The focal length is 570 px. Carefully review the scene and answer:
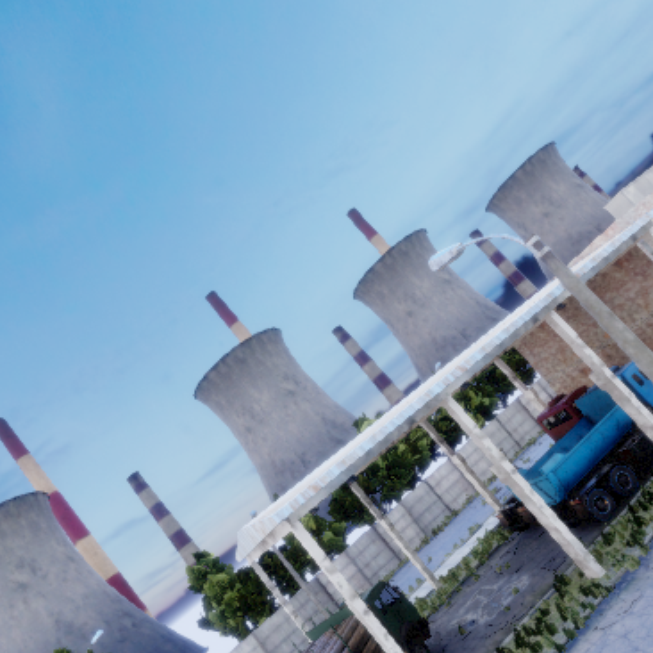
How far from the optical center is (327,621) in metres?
21.1

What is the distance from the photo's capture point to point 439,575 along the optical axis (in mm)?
32130

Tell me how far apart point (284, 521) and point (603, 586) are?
10.4m

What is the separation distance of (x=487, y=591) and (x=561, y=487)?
20.0ft

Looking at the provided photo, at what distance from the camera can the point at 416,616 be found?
2219cm

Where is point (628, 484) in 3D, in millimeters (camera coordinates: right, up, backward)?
(12236, -6577, -22928)

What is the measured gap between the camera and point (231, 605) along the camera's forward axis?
4511 cm

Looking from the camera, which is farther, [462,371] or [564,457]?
[564,457]

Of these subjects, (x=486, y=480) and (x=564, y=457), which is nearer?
(x=564, y=457)

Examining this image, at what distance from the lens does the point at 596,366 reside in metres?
22.0

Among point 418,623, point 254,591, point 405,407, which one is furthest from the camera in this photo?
point 254,591

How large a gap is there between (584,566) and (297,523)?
9880 mm

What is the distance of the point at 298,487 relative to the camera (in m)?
19.9

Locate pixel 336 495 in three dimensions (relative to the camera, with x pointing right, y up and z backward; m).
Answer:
(0.79, -14.76, -47.42)

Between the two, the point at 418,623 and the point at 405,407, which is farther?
the point at 418,623

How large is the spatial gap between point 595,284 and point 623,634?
63.5 feet

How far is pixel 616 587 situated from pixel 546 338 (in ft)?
62.4

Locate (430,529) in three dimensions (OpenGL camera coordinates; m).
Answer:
(8.34, -16.53, -44.25)

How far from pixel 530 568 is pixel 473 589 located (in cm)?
379

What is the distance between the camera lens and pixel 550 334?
33682 mm

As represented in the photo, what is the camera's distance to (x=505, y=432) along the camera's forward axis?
49.8 meters

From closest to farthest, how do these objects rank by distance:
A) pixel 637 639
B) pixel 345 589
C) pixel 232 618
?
pixel 637 639 < pixel 345 589 < pixel 232 618

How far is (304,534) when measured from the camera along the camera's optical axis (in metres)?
16.6
